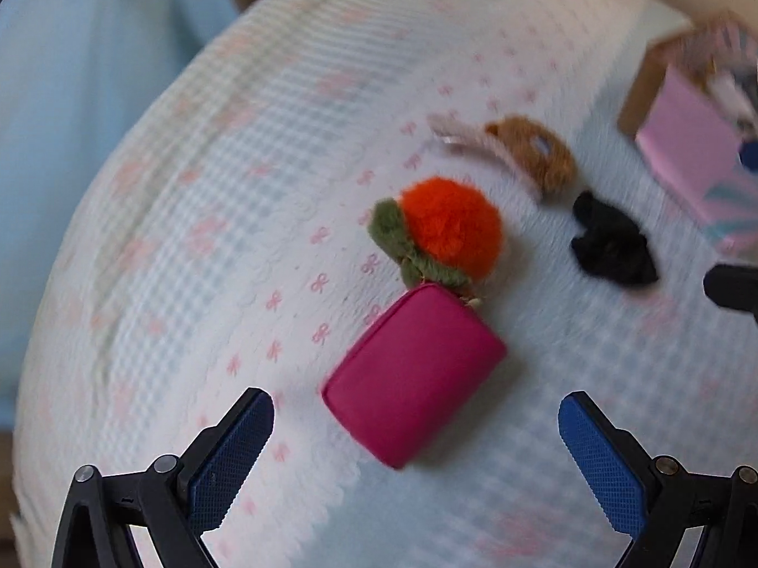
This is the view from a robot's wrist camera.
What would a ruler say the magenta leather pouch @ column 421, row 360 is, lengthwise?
The estimated length of the magenta leather pouch @ column 421, row 360 is 9.0 cm.
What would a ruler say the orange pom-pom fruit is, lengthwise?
The estimated length of the orange pom-pom fruit is 6.5 cm.
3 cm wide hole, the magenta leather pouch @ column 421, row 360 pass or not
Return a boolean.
false
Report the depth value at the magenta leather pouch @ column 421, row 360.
Along the camera's viewing axis, the magenta leather pouch @ column 421, row 360 is 16.9 cm out.
